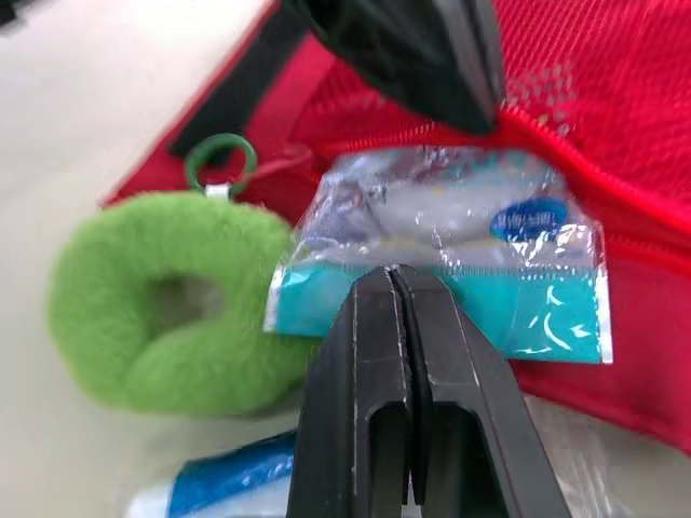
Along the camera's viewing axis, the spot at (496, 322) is 0.092 metres out.
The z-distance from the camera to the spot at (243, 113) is 0.161 metres.
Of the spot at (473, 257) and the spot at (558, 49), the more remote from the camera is the spot at (558, 49).
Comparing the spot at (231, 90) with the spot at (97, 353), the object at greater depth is the spot at (231, 90).
